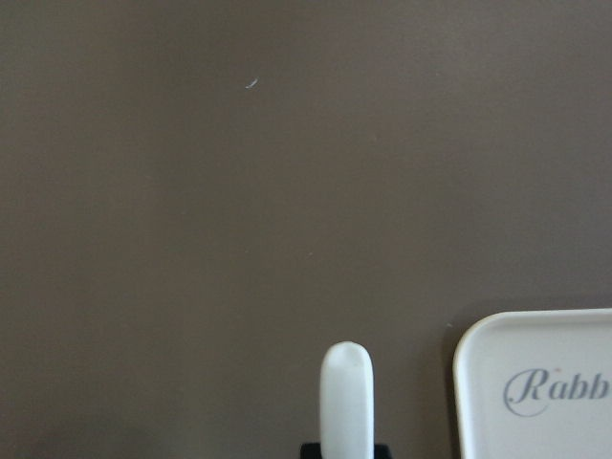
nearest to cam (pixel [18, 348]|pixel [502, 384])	Pixel [502, 384].
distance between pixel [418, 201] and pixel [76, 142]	249 millimetres.
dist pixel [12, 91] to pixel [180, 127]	143 millimetres.
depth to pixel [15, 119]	336 millimetres.
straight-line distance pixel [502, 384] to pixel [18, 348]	329 millimetres.
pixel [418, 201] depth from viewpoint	284 millimetres.
